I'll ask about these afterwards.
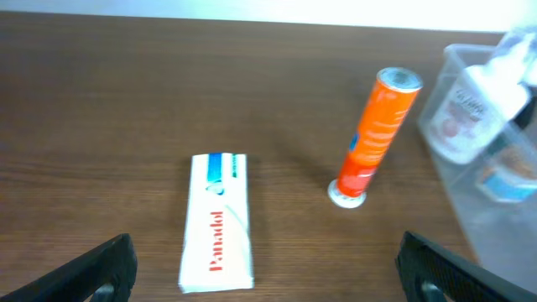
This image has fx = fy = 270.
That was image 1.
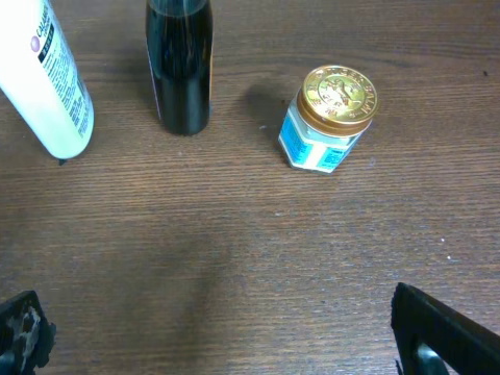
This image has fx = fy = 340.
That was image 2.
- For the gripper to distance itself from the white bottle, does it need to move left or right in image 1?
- left
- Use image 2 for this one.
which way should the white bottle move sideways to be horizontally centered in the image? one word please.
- right
